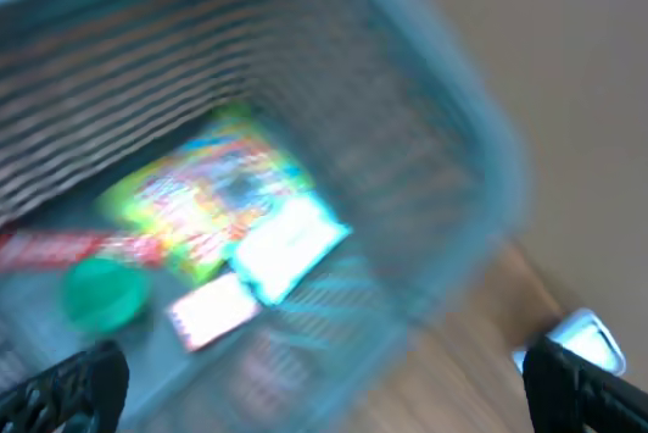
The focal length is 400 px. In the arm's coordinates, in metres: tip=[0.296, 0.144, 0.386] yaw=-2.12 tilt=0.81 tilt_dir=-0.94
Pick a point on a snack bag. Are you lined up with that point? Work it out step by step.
Snack bag: at (212, 207)
Going straight down, the gripper lands at: (200, 337)
Error right in the image ≈ -0.001 m
Error up in the image ≈ 0.139 m
Image right, in the arm's axes = (cos(yaw), sin(yaw)) = (cos(-2.12), sin(-2.12)) = (-0.522, -0.853)
Image up, in the arm's axes = (-sin(yaw), cos(yaw)) = (0.853, -0.522)
Move = error right × image right + error up × image up = -0.001 × (-0.522, -0.853) + 0.139 × (0.853, -0.522) = (0.119, -0.072) m
New position = tip + move = (0.296, 0.144) + (0.119, -0.072) = (0.415, 0.072) m
Length of the move = √(0.119² + (-0.072)²) = 0.139 m
Lined up (within 0.02 m)? 0.139 ≥ 0.02, so no
